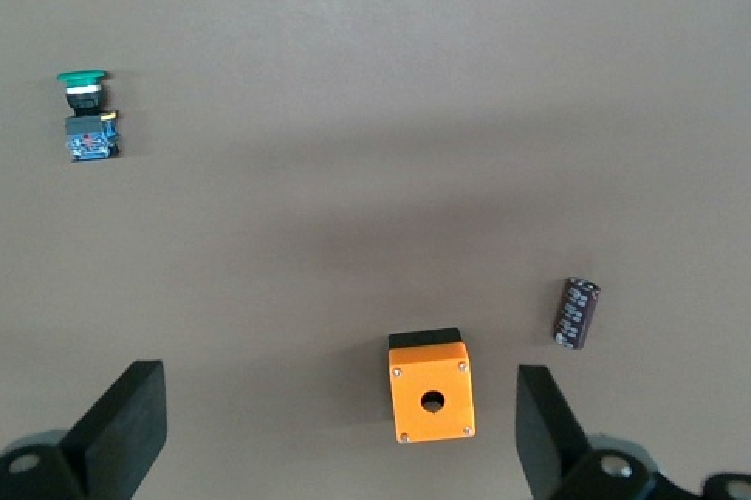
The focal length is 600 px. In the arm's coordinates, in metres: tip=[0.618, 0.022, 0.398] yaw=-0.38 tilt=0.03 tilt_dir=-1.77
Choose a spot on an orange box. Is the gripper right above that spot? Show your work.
Orange box: pixel (429, 359)
Going straight down, the gripper lands at: (368, 165)
Gap right in the image ≈ 0.053 m
Gap up in the image ≈ -0.170 m
Image right, in the arm's axes = (cos(yaw), sin(yaw)) = (cos(-0.38), sin(-0.38)) = (0.929, -0.371)
Image up, in the arm's axes = (-sin(yaw), cos(yaw)) = (0.371, 0.929)
Move = gap right · image right + gap up · image up = 0.053 · (0.929, -0.371) + (-0.170) · (0.371, 0.929) = (-0.014, -0.178) m
Goal = tip + move = (0.618, 0.022) + (-0.014, -0.178) = (0.604, -0.156) m
Distance to move = √((-0.014)² + (-0.178)²) = 0.179 m
Lined up (within 0.02 m)? 0.179 ≥ 0.02, so no
